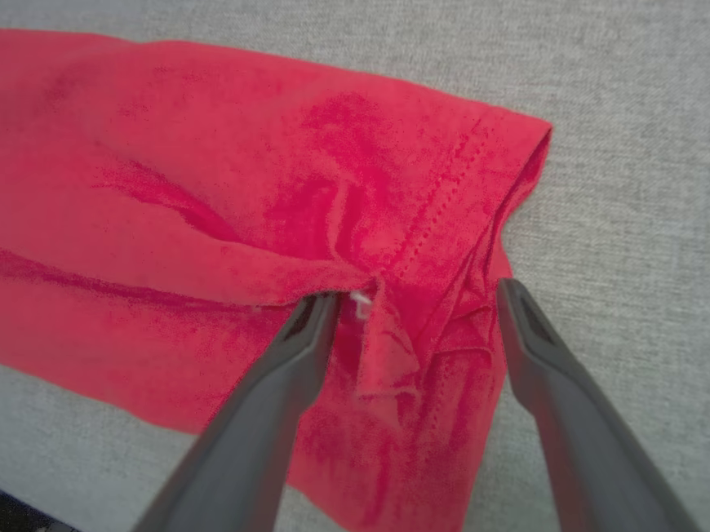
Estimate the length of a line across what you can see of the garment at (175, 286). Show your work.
Actual size ~ 12.8 cm
Edges: (150, 421), (222, 47)
Size in pixels = sqrt((222 - 150)**2 + (421 - 47)**2) = 381 px
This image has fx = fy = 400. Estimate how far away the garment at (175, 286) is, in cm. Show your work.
Distance from the camera = focal length * actual size / size in pixels = 400 * 12.8 / 381 = 13.4 cm
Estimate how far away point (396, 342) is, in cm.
10.5
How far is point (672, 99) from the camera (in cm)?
11.4
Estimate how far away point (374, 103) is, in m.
0.12
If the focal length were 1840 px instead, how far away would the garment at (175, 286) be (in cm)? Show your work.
Distance from the camera = focal length * actual size / size in pixels = 1840 * 12.8 / 381 = 61.8 cm
